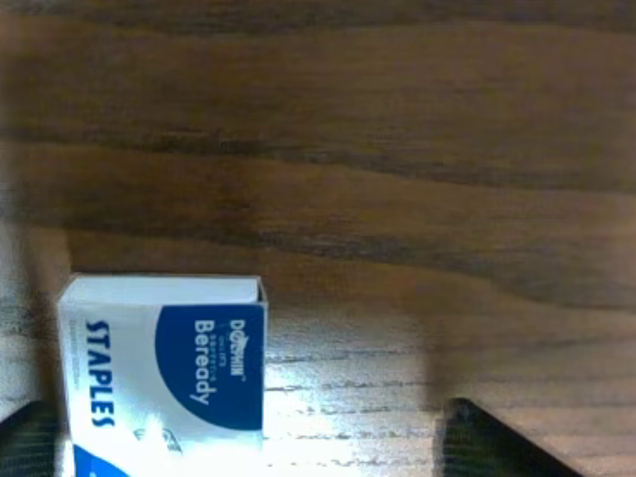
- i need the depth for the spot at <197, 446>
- around 8.3cm
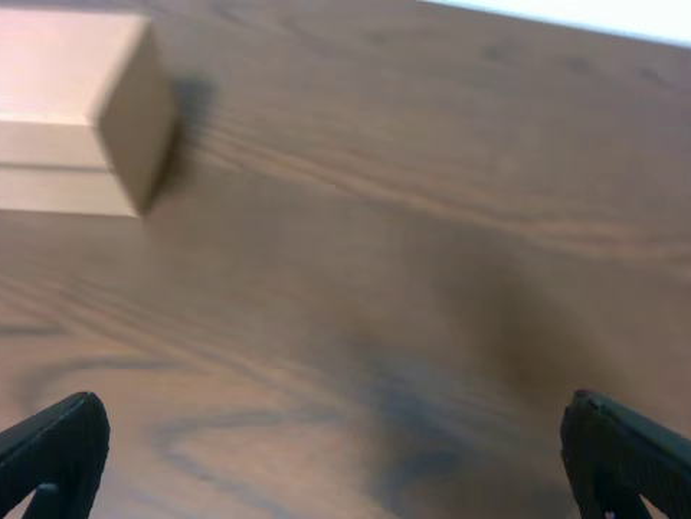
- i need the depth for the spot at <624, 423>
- around 7.9cm
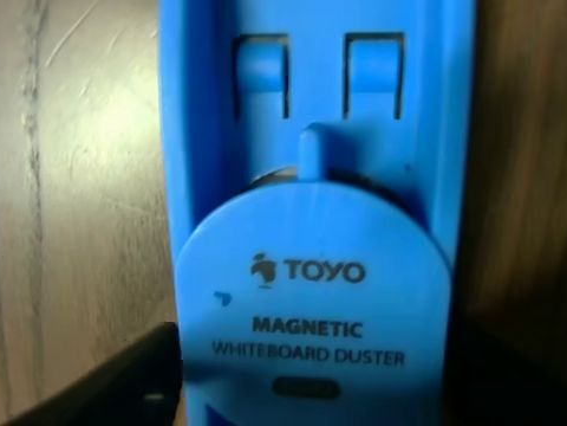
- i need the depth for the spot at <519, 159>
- around 8.1cm
